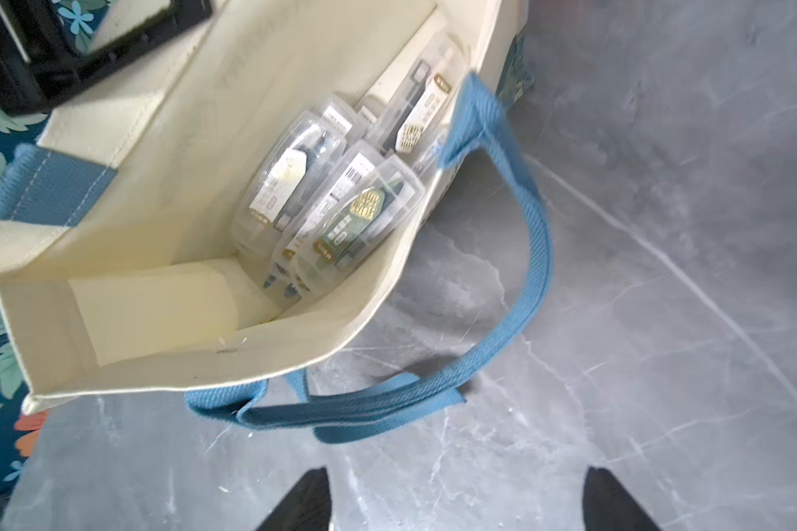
The canvas bag at [110, 273] is located 27.6 cm from the end effector's fingertips.
Relative to where the gripper currently aims, the blue strap at [47, 190] lies 19.0 cm left and 3.4 cm up.
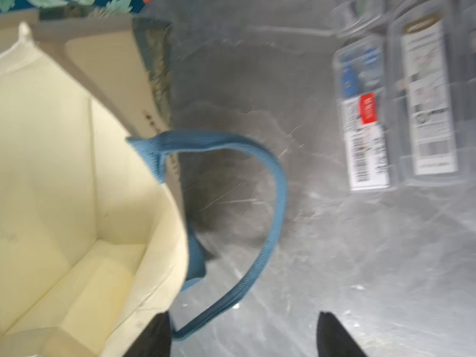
The bag at [26, 139] is located 29.1 cm from the end effector's fingertips.
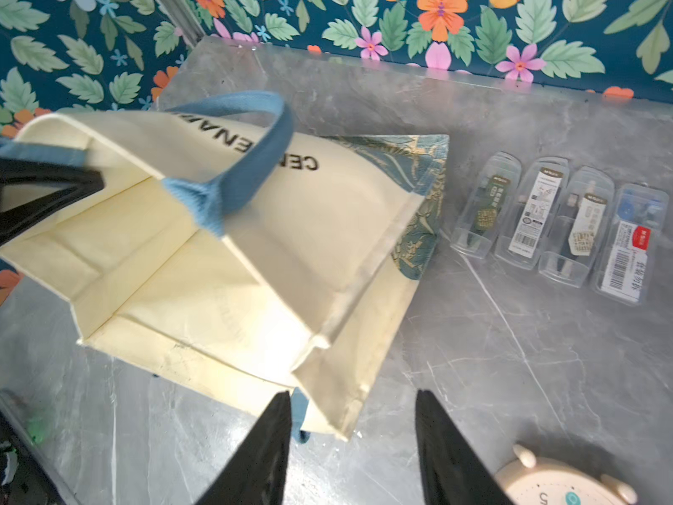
The blue strap handle at [213, 198] is located 9.8 cm from the end effector's fingertips.
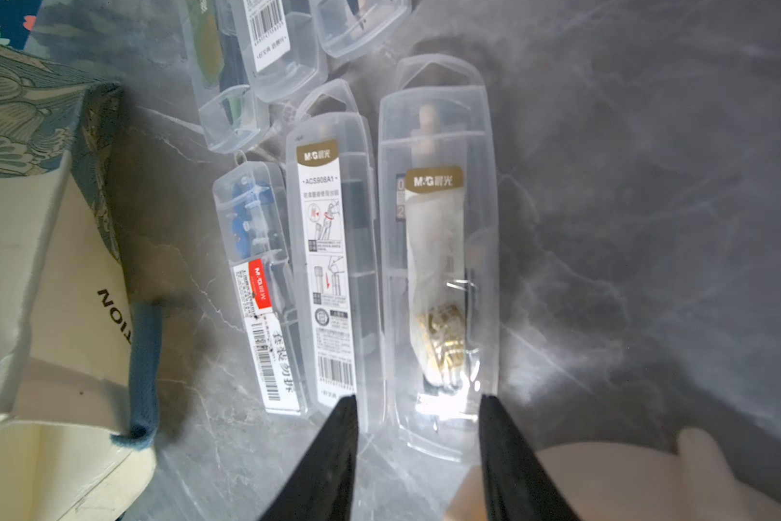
The canvas bag at [32, 328] is located 19.7 cm from the end effector's fingertips.
